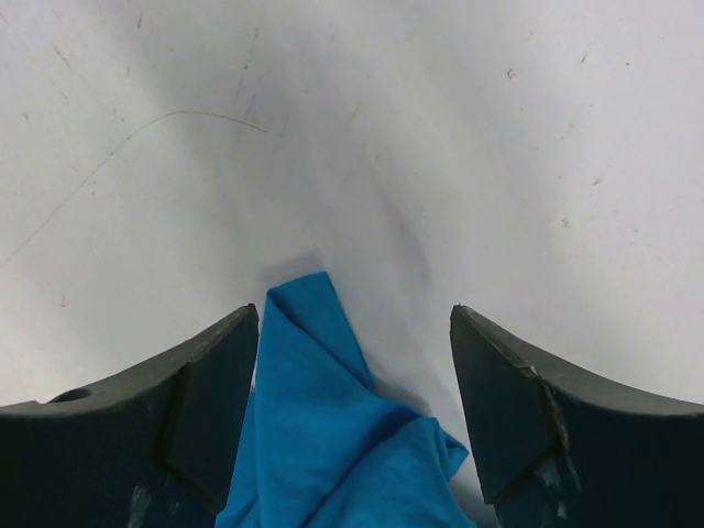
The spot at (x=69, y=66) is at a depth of 160 millimeters.
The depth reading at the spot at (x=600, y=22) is 147 millimeters.
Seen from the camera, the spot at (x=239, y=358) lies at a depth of 125 millimeters.
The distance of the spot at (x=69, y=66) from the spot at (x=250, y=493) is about 194 millimeters.
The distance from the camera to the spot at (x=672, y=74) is 149 millimeters.
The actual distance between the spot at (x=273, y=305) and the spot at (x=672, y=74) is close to 169 millimeters.
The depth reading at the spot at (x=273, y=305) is 174 millimeters.
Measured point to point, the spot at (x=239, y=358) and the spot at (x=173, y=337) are 75 millimeters apart.
